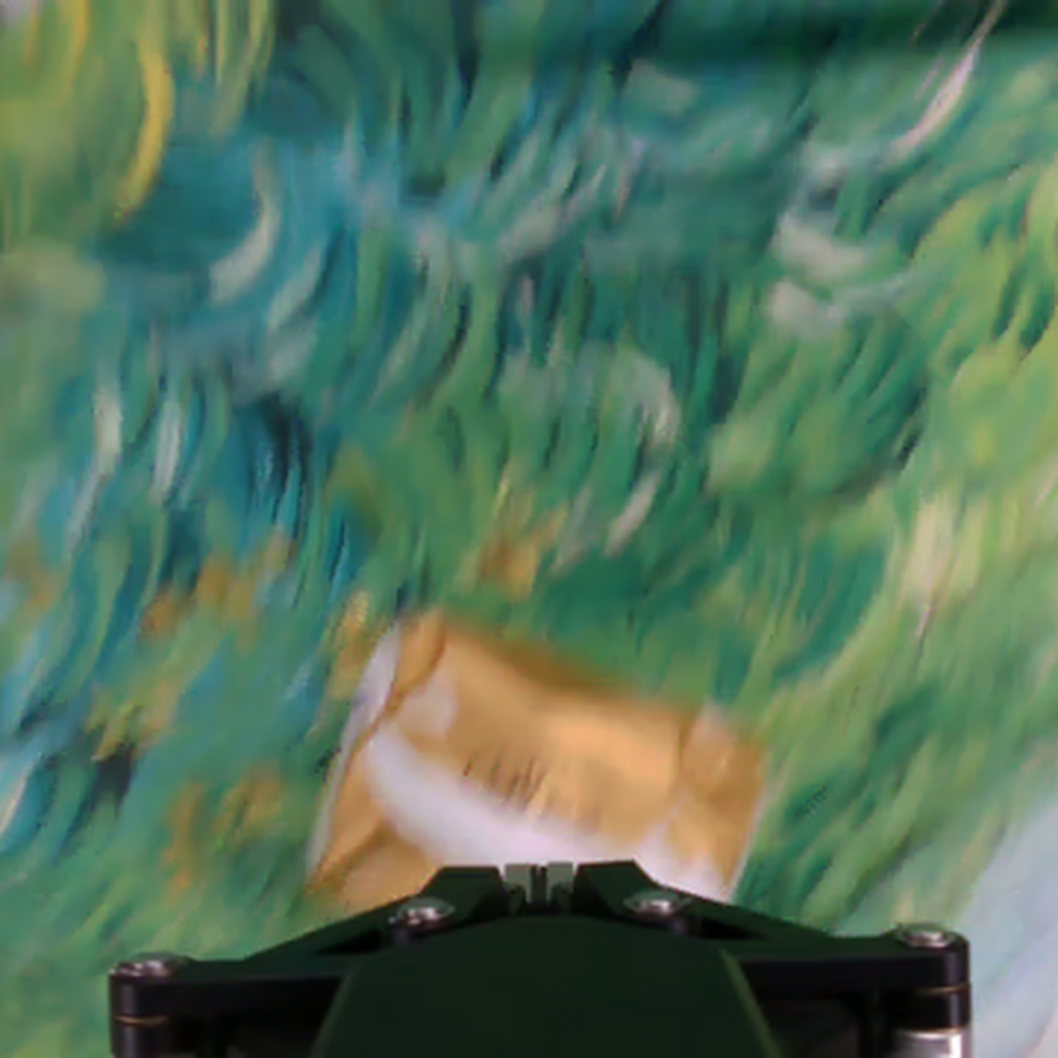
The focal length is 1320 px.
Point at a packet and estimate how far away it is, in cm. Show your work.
Location: (509, 765)
Endpoints: (341, 744), (737, 876)
Apparent size = √((737 - 341)² + (876 - 744)²) = 417 px
Real size ≈ 13.2 cm
Depth = focal length · real size / apparent size = 1320 · 13.2 / 417 = 41.8 cm
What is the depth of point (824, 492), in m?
0.47
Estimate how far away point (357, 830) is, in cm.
41.8
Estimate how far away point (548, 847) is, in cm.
39.6
